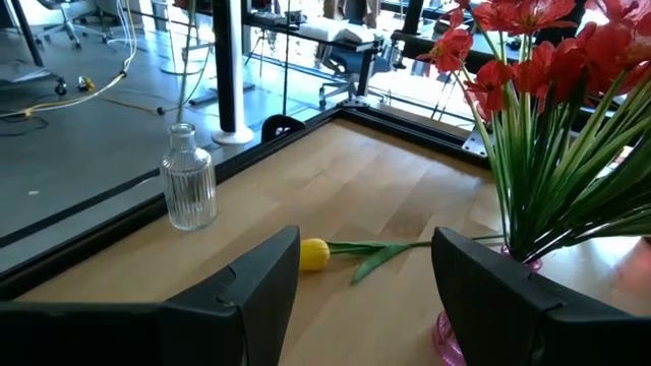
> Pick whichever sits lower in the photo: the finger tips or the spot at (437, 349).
the spot at (437, 349)
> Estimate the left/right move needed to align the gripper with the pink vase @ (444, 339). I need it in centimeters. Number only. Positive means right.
10.0
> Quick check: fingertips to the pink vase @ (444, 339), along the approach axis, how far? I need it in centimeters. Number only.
15.0
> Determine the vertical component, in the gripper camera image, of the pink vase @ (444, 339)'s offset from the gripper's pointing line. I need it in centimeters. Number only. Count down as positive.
18.9
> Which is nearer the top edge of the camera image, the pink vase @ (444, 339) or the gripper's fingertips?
the gripper's fingertips
